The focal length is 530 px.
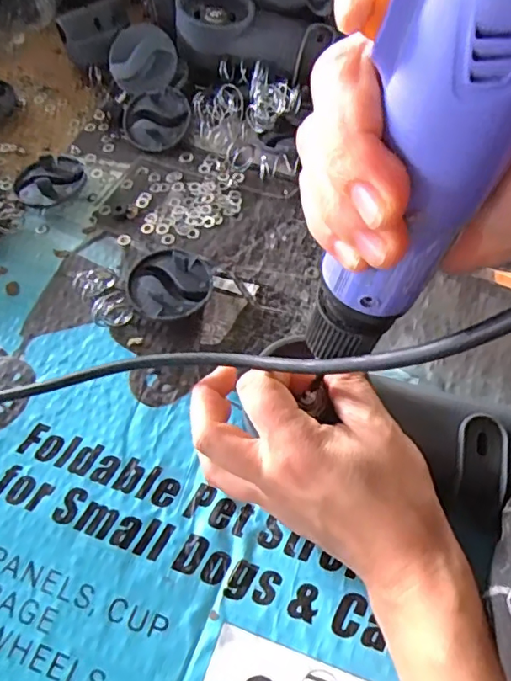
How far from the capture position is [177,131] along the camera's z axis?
0.448m

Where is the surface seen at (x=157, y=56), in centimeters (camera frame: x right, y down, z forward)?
(-8.3, -24.1, 45.5)

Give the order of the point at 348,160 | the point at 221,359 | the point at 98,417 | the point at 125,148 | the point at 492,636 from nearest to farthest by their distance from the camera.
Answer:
1. the point at 348,160
2. the point at 492,636
3. the point at 221,359
4. the point at 98,417
5. the point at 125,148

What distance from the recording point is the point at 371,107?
145 millimetres

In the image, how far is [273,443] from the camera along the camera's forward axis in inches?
9.43

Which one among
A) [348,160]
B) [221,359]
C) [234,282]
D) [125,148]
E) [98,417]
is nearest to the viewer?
[348,160]

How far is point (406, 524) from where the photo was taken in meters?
0.230

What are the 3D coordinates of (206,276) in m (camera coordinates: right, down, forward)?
(-0.034, -0.044, 0.367)

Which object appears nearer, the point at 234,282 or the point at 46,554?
the point at 46,554

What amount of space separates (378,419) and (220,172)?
0.262 m

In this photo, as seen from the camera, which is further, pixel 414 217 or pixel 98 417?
pixel 98 417

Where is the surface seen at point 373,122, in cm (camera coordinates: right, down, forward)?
(3.2, -5.9, 14.4)

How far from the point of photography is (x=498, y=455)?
27.6 cm

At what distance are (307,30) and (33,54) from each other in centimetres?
26.7

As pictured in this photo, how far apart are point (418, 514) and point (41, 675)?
0.202 metres

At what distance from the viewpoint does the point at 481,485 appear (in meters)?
0.274

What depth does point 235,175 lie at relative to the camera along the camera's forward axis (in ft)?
1.411

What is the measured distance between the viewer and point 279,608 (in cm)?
27.5

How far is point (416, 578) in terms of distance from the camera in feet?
0.738

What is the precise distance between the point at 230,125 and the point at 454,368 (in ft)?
0.861

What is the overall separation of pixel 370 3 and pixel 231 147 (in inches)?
12.59

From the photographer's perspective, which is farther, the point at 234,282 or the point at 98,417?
the point at 234,282

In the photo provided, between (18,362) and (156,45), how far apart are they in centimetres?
28.9
